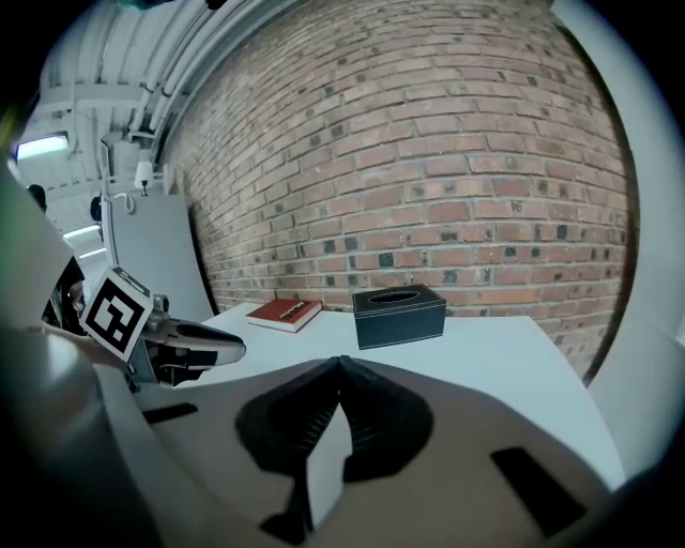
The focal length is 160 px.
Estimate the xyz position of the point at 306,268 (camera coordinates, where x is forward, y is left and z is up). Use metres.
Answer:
(0.570, 0.129, 0.025)

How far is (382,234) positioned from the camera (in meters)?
0.434

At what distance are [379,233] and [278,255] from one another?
1.292 feet

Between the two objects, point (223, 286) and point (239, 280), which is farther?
point (223, 286)

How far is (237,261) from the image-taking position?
29.11 inches

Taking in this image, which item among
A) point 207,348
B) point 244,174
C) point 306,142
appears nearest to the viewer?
point 207,348

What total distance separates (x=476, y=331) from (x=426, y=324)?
0.466 feet

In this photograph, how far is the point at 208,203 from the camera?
2.413 ft

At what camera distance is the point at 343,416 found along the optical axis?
19.8 cm

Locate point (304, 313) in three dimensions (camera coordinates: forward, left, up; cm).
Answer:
(49.9, 12.1, -12.1)

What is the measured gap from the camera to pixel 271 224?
0.580 m

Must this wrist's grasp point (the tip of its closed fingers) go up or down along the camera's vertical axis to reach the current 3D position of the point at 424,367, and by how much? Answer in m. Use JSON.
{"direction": "down", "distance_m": 0.121}

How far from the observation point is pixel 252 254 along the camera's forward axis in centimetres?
67.3

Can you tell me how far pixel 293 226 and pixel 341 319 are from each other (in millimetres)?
357

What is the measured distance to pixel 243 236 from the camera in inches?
26.19

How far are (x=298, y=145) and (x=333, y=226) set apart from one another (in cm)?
31.2

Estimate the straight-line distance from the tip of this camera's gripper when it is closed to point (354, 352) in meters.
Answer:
0.267

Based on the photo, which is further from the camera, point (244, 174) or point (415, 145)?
point (244, 174)

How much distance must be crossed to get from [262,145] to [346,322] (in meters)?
0.728

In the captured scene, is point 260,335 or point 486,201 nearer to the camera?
point 486,201

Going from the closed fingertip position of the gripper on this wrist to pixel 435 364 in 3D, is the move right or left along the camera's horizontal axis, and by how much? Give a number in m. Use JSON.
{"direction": "right", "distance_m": 0.183}

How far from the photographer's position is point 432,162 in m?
0.325

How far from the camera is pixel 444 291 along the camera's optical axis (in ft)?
1.327

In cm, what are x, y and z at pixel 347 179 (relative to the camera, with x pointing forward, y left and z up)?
(42.4, -1.3, 27.5)

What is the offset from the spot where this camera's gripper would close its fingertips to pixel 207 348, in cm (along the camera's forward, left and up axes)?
(3.1, 14.2, -2.8)

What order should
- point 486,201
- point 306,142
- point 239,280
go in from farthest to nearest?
point 239,280, point 306,142, point 486,201

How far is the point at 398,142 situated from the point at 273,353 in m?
0.636
